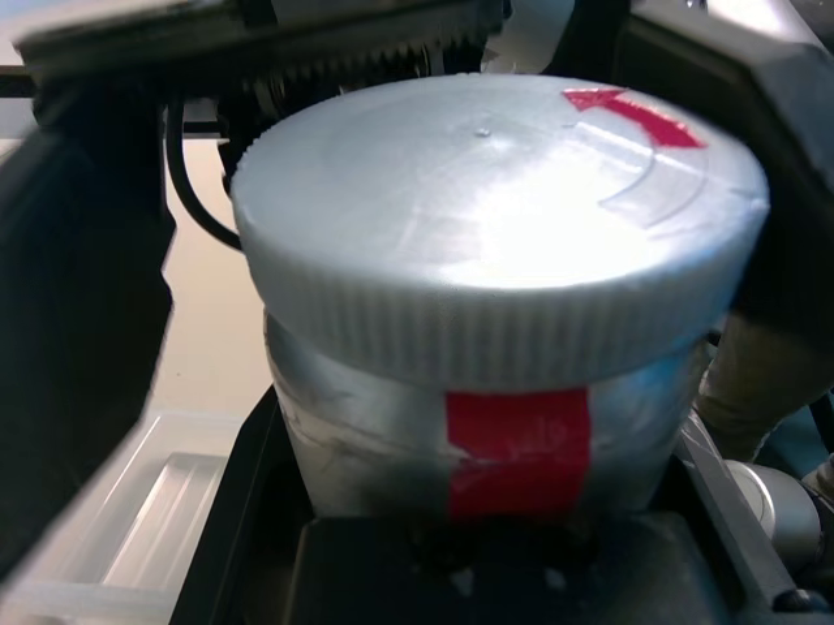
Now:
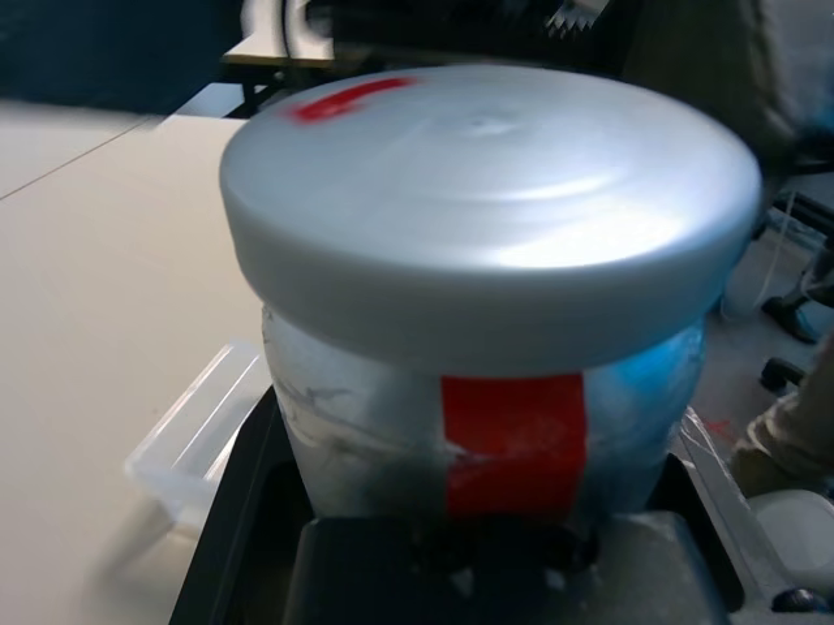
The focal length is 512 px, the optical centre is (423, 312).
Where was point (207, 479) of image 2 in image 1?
[124, 541]
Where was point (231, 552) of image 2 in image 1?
on the gripper
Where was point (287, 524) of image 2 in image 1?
on the gripper
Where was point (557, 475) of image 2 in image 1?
on the gripper
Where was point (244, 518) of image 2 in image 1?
on the gripper
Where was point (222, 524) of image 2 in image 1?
on the gripper
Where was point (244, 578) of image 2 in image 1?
on the gripper
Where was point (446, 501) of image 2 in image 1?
on the gripper
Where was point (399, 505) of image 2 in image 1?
on the gripper
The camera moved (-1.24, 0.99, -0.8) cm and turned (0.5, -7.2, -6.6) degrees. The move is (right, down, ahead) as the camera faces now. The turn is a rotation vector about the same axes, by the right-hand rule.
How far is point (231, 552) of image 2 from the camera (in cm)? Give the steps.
Same point in image 1: it moves with the camera, so can't triangulate
Estimated depth ≈ 6.9 cm
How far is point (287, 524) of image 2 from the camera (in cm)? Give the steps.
Same point in image 1: it moves with the camera, so can't triangulate
Estimated depth ≈ 8.0 cm
